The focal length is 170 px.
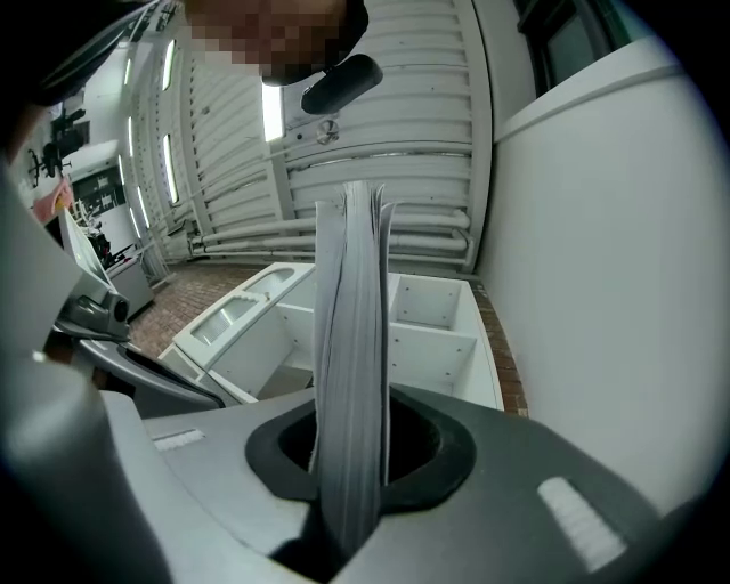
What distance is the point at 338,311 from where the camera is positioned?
0.255 ft

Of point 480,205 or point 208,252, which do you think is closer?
point 480,205

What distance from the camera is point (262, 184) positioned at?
170.7 cm

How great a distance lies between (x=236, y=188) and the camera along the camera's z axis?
1833 mm

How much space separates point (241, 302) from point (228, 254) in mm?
1932

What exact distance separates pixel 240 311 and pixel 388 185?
4.978 feet

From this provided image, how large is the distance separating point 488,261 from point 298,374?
4.557 feet

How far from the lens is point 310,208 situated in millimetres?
1735

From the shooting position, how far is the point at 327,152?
4.412 feet

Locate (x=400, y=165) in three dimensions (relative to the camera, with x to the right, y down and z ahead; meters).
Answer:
(0.312, -1.128, 1.288)

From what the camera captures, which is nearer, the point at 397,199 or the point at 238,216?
the point at 397,199

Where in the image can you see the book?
[350, 342]

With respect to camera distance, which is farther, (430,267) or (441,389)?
(430,267)

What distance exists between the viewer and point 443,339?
1.465 feet

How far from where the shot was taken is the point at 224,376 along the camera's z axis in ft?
1.32

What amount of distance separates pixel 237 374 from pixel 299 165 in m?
1.94

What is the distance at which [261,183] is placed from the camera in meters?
1.70

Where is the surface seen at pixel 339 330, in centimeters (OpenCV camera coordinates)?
(-1.1, 1.6, 7.5)
